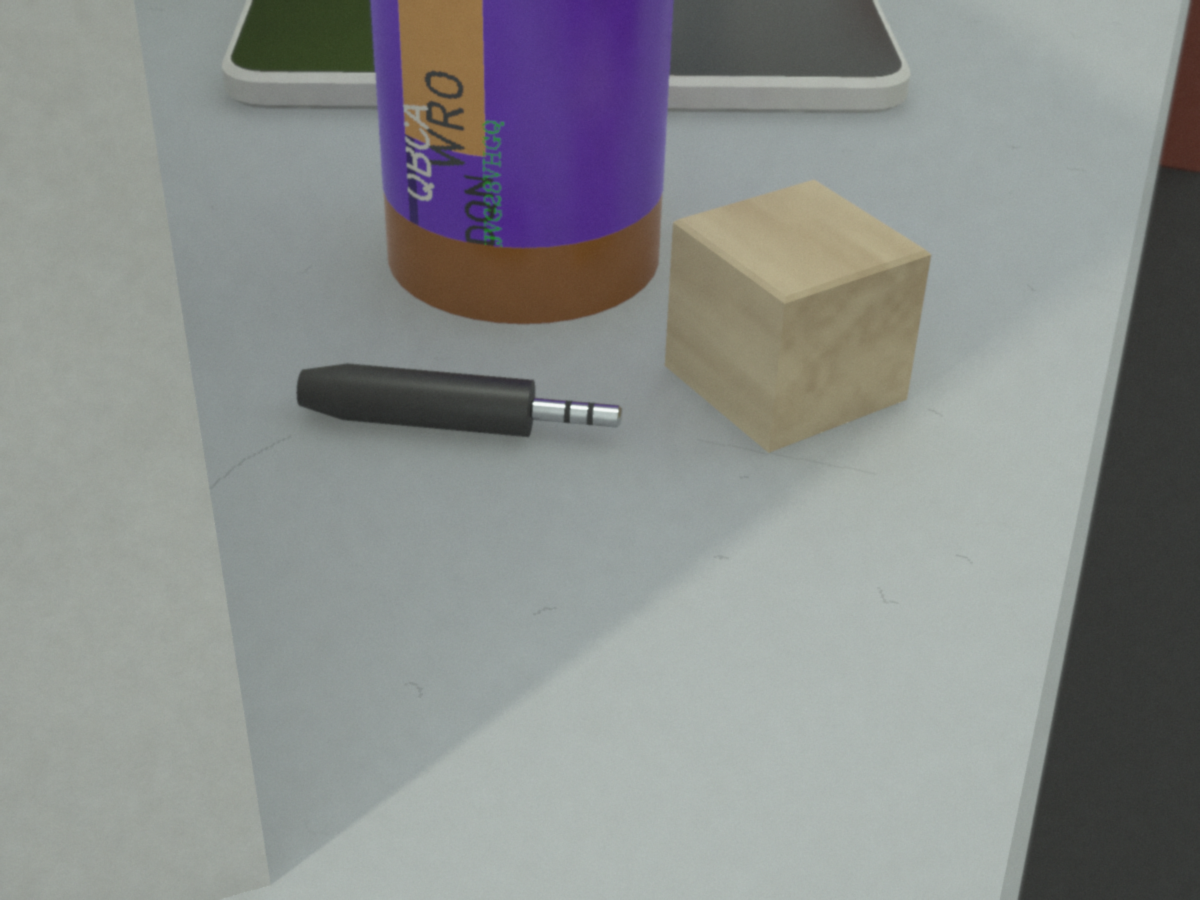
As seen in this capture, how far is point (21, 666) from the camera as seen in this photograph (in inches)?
5.79

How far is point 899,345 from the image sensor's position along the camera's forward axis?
247 mm

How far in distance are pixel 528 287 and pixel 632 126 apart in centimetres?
3.2

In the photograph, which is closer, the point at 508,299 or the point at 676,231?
the point at 676,231

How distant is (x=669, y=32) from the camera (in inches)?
10.28

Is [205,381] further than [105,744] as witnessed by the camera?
Yes

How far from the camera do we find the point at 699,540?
22.7 centimetres

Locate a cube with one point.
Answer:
(793,312)

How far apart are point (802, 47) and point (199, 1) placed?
0.486 feet

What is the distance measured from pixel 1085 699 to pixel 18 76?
3.547 ft

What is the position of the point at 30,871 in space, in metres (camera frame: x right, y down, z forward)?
(-0.058, 0.043, 0.162)

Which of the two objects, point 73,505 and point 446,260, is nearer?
point 73,505

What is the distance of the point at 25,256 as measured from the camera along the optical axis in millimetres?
125

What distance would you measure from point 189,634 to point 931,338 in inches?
6.20

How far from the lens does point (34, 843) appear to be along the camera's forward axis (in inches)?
6.31

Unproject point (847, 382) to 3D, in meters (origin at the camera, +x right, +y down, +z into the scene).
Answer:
(0.038, -0.010, 0.244)

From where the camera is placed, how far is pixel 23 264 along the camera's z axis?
0.410 ft

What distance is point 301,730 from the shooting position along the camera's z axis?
196 millimetres
